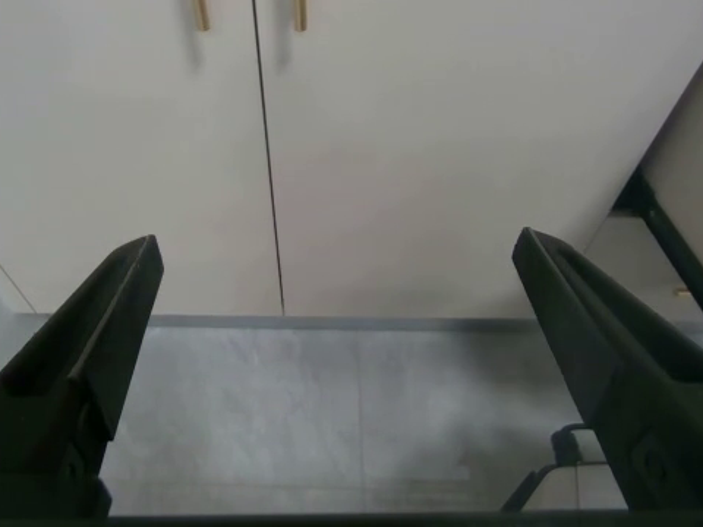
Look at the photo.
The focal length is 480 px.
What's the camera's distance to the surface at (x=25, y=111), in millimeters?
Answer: 441
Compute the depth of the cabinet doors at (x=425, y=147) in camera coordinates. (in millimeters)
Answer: 508
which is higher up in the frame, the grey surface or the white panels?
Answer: the white panels
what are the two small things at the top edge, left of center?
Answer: gold-colored door handles
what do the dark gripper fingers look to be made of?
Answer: black plastic, by the look of it
